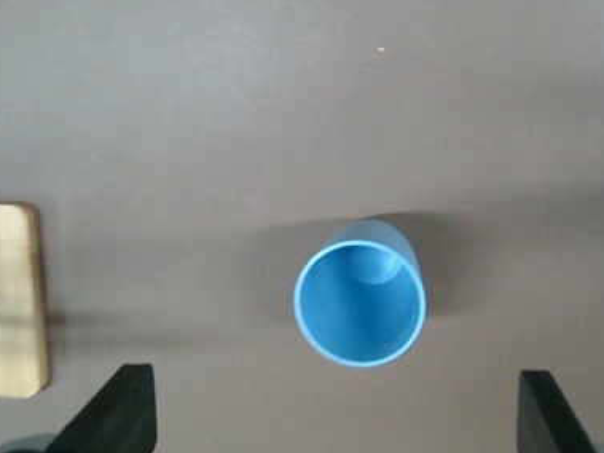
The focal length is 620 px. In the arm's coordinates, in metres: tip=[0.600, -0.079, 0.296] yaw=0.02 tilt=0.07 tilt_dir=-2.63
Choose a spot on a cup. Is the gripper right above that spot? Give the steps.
Cup: at (359, 294)
Where the gripper would land: (388, 203)
Gap right in the picture: about -0.022 m
Gap up in the picture: about -0.067 m
Picture right, in the arm's axes = (cos(yaw), sin(yaw)) = (cos(0.02), sin(0.02)) = (1.000, 0.020)
Picture up, in the arm's axes = (-sin(yaw), cos(yaw)) = (-0.020, 1.000)
Move = gap right * picture right + gap up * picture up = -0.022 * (1.000, 0.020) + (-0.067) * (-0.020, 1.000) = (-0.021, -0.067) m
Target = tip + move = (0.600, -0.079) + (-0.021, -0.067) = (0.579, -0.146) m
Distance to move = sqrt((-0.021)^2 + (-0.067)^2) = 0.070 m
Lined up (within 0.02 m)? 0.070 >= 0.02, so no
